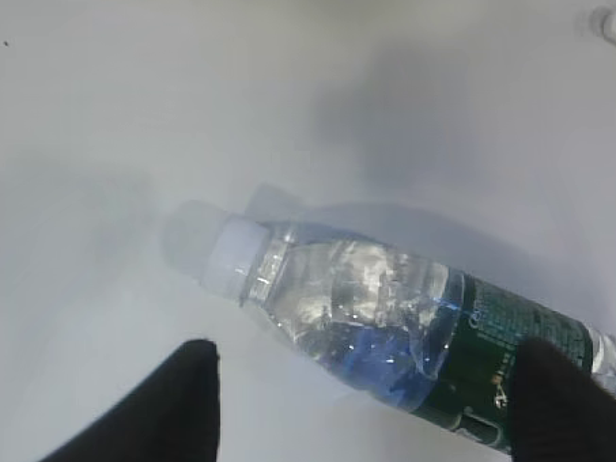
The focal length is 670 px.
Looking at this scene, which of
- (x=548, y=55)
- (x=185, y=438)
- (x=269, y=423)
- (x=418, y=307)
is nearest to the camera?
(x=185, y=438)

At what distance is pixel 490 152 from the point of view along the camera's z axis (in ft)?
1.015

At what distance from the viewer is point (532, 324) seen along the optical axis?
250 mm

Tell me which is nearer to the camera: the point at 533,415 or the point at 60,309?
the point at 533,415

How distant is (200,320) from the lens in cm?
29.7

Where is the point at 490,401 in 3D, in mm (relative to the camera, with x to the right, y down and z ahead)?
(66, 62, 243)

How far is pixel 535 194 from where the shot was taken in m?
0.308

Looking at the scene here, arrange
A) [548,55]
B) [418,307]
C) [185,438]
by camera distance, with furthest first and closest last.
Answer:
[548,55] > [418,307] > [185,438]

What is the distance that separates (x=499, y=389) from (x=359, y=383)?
0.052 metres

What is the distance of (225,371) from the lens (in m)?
0.296

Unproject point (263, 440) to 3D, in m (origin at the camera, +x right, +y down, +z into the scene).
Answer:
(-0.019, 0.090, 0.294)

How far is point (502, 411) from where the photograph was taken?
244 mm

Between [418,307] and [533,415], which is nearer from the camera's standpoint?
[533,415]

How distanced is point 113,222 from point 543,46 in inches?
8.51

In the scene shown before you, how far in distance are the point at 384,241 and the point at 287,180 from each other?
2.05 inches

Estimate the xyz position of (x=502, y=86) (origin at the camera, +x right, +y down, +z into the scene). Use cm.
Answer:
(9.3, -6.9, 31.3)

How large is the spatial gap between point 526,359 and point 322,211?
20.0 cm

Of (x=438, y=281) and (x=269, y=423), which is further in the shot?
(x=269, y=423)

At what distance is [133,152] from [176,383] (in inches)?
8.57

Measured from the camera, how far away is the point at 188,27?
309 mm

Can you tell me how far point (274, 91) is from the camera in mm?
308

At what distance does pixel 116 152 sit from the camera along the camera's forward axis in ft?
0.992

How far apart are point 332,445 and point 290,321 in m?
0.070
